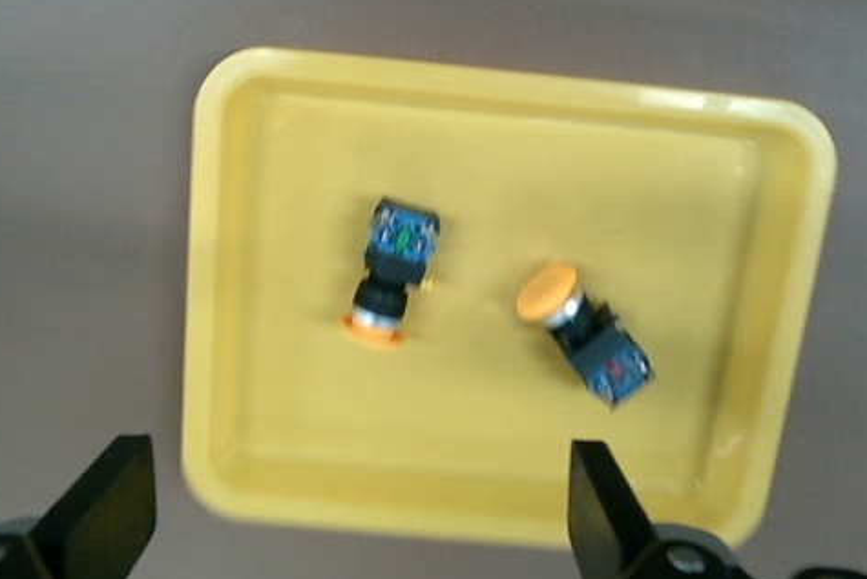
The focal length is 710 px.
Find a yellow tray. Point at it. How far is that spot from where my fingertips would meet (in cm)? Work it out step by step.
Where the fingertips would meet: pixel (368, 455), depth ≈ 16.4 cm
Yellow tray: pixel (685, 200), depth ≈ 39.7 cm
Forward = object depth - fingertip depth = 39.7 - 16.4 = 23.3 cm
Right of the fingertips ≈ 16.3 cm
Down from the fingertips ≈ -5.9 cm
Straight-line distance = √(forward² + right² + down²) = √(23.3² + 16.3² + (-5.9)²) = 29.0 cm
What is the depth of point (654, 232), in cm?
40.1
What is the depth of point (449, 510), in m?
0.41
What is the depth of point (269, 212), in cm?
39.6
